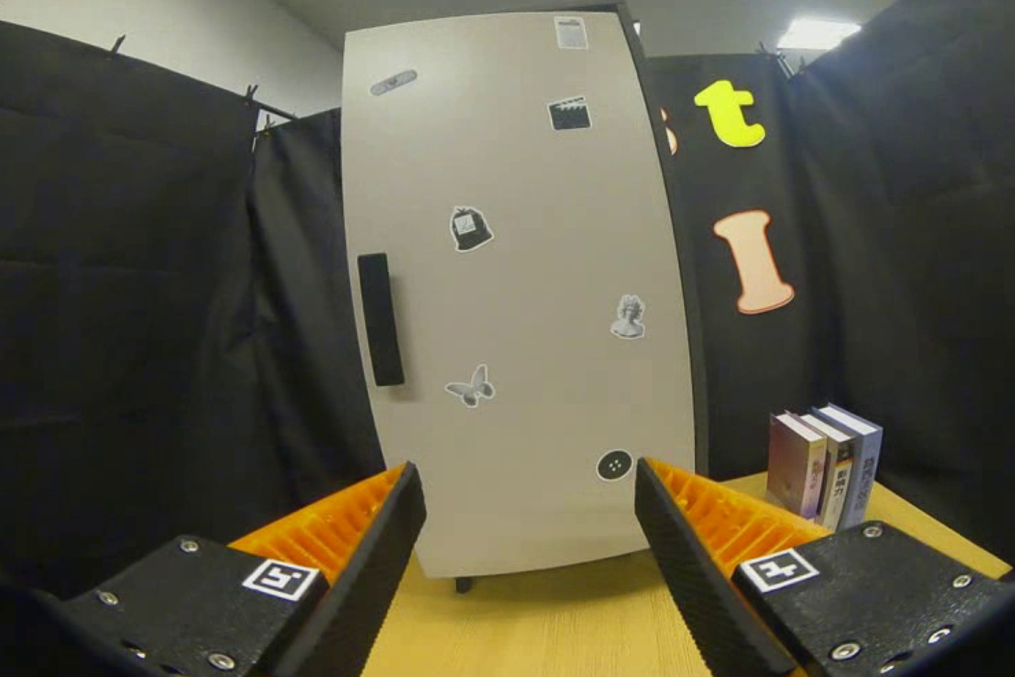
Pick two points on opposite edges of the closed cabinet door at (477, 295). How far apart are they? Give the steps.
Physical span ≈ 26.8 cm
Opposite edges: (357, 311), (680, 269)
Span in pixels = √((680 - 357)² + (311 - 269)²) = 326 px
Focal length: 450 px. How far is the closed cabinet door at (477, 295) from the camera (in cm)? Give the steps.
Distance = focal length · physical span / span in pixels = 450 · 26.8 / 326 = 37.0 cm
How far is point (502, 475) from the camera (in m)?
0.34
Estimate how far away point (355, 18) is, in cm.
222.0
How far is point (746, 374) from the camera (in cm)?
98.8
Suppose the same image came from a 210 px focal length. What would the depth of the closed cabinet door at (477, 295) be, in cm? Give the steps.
Distance = focal length · physical span / span in pixels = 210 · 26.8 / 326 = 17.3 cm
